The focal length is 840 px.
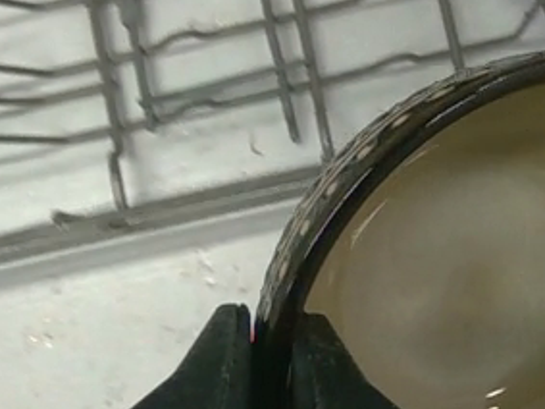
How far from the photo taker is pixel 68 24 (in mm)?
358

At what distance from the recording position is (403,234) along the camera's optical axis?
6.55 inches

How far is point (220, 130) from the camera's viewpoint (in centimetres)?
35.1

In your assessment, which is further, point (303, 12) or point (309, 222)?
point (303, 12)

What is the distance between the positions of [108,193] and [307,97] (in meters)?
0.092

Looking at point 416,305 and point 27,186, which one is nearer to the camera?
point 416,305

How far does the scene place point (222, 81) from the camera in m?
0.350

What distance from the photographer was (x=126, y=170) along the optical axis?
13.89 inches

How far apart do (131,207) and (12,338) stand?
0.245 ft

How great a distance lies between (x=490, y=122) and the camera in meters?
0.151

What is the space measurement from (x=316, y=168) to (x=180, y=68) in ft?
0.235

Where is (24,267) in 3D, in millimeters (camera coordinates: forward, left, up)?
(354, 105, -26)

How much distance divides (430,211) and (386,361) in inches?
1.27

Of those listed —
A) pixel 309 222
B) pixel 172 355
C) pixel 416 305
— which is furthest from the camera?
pixel 172 355

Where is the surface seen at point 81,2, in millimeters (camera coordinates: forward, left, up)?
(358, 81, 85)

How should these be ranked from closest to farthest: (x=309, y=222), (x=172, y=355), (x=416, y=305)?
(x=309, y=222) < (x=416, y=305) < (x=172, y=355)

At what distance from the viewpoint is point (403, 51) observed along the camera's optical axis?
347 millimetres

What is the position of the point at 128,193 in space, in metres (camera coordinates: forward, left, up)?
(0.352, 0.060, 0.004)

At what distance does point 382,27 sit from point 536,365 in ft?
0.669

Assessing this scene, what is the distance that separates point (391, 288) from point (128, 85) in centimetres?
21.5

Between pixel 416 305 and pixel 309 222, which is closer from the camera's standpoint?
pixel 309 222

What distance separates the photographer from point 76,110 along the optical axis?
0.356m

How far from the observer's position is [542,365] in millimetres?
174
